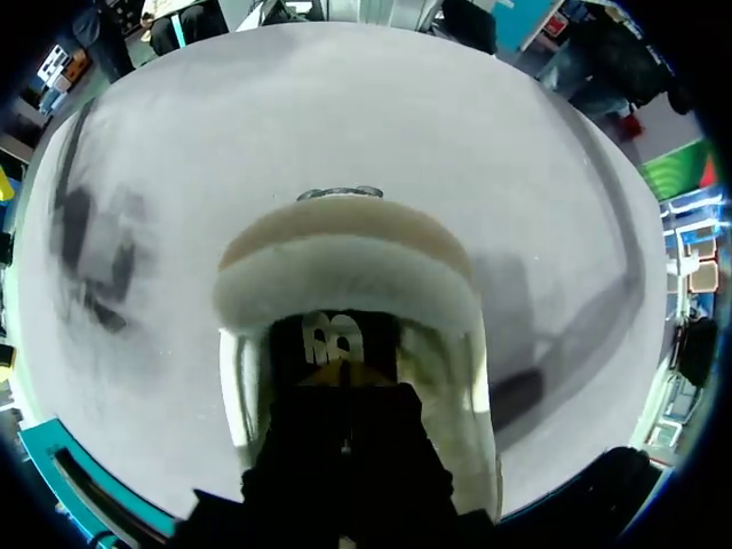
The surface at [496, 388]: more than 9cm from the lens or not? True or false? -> True
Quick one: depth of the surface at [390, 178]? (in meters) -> About 0.152m
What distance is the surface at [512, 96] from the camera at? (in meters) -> About 0.170m
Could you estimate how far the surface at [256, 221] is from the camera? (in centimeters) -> About 14.2cm
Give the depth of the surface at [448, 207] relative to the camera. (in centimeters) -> About 15.4cm
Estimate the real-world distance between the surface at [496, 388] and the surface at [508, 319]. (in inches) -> About 2.2in
